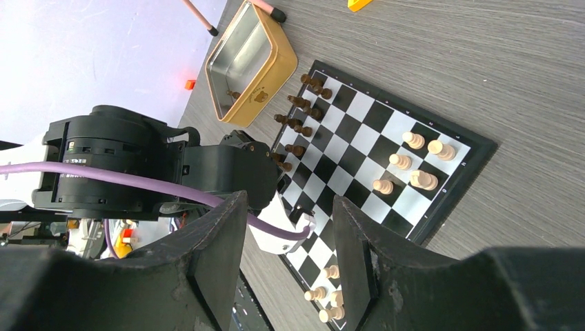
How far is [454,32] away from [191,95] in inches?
26.91

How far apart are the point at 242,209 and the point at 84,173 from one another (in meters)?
0.132

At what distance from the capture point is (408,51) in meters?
0.368

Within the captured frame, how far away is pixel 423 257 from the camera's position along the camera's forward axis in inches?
2.76

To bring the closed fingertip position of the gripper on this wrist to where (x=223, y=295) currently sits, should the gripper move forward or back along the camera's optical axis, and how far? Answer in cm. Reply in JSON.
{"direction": "back", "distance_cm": 4.9}

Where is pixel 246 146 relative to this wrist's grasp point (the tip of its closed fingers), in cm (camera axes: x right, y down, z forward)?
(-3.4, -3.2, 8.4)

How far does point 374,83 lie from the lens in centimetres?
39.8

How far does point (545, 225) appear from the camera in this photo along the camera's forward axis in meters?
0.250

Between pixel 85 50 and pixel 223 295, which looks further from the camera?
pixel 85 50

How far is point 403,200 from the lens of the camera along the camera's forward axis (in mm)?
326

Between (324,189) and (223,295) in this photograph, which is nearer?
(223,295)

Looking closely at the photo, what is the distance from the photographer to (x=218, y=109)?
59.4cm

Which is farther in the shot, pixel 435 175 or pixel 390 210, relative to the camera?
pixel 390 210

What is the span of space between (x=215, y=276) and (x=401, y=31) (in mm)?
390

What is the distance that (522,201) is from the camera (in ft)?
0.867

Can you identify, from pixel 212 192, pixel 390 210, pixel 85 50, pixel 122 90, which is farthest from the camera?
pixel 122 90

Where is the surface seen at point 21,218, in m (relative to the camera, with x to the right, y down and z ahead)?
(-0.319, 0.061, 0.345)

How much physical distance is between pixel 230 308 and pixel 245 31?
607 millimetres

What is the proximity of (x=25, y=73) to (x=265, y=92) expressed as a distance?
1.968 ft

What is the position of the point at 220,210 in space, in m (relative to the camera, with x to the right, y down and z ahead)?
(-0.029, 0.017, 0.116)

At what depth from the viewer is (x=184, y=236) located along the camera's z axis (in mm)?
90

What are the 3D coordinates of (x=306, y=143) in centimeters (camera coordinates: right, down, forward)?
(1.9, -3.5, 44.9)

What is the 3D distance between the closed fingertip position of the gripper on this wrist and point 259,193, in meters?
0.094

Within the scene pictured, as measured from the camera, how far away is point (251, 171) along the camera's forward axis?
0.765 feet

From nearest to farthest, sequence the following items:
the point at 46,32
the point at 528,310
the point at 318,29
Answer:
the point at 528,310, the point at 318,29, the point at 46,32

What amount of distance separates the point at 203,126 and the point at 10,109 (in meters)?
0.454

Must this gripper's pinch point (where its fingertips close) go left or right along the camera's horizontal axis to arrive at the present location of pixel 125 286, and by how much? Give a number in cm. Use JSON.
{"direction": "left", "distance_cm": 2.4}
